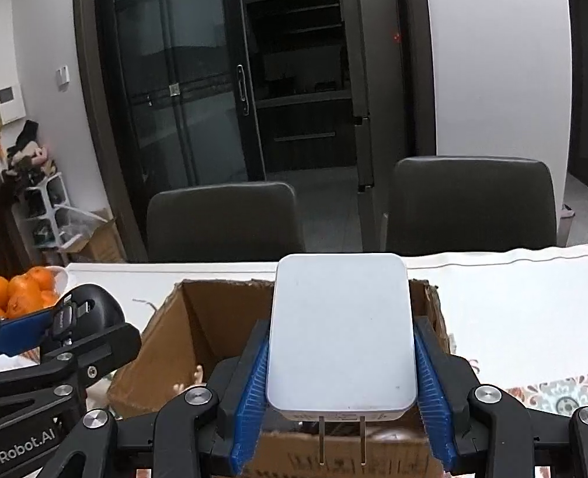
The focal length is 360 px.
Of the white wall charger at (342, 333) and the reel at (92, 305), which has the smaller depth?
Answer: The white wall charger.
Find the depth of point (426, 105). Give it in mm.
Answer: About 1196 millimeters.
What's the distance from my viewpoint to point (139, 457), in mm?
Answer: About 67 millimeters.
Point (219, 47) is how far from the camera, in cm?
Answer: About 134.1 centimeters.
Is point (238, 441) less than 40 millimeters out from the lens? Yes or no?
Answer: No.
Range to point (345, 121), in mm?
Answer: About 3127 millimeters.
